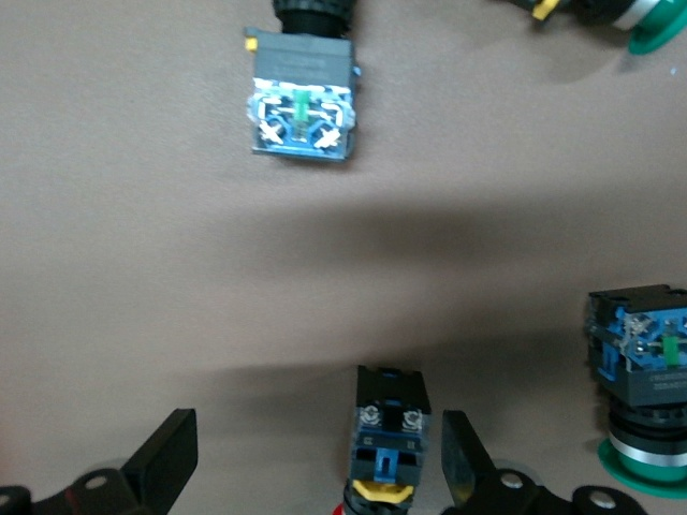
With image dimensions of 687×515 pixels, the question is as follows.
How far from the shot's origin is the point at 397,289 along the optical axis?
18.3cm

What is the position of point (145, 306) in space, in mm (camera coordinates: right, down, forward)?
(-92, 20, 189)

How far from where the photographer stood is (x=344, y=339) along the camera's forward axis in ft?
0.622

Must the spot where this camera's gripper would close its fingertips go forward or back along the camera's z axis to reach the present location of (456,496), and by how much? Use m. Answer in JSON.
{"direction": "back", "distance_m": 0.035}

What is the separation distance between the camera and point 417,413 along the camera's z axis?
0.165m

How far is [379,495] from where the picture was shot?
0.538ft

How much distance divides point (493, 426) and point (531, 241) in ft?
0.293

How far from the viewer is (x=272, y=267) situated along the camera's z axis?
7.22 inches

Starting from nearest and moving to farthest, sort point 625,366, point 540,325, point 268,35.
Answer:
1. point 268,35
2. point 625,366
3. point 540,325

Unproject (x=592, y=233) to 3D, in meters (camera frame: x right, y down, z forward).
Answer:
(0.104, -0.012, 0.175)

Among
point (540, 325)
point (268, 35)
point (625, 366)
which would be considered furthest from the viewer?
point (540, 325)

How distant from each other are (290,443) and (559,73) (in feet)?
0.661

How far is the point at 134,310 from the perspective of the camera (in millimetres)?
190

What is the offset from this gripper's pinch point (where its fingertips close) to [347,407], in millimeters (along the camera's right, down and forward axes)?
(11, 7, 33)

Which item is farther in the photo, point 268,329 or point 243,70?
point 268,329

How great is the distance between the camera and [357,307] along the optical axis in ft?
0.610

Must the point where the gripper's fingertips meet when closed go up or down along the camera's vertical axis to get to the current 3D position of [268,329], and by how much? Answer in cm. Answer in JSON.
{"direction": "up", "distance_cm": 3.1}

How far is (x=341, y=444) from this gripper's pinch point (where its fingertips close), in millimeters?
47

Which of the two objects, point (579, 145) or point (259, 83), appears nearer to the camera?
point (259, 83)

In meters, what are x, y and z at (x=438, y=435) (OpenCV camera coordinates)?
(0.044, 0.083, 0.200)

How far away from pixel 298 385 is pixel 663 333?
0.493 ft

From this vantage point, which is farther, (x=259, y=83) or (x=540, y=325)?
(x=540, y=325)

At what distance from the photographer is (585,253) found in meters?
0.177

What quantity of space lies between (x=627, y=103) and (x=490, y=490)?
0.507 ft

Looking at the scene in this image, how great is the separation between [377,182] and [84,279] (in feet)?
0.456

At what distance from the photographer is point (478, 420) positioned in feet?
0.644

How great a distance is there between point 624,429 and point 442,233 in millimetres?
109
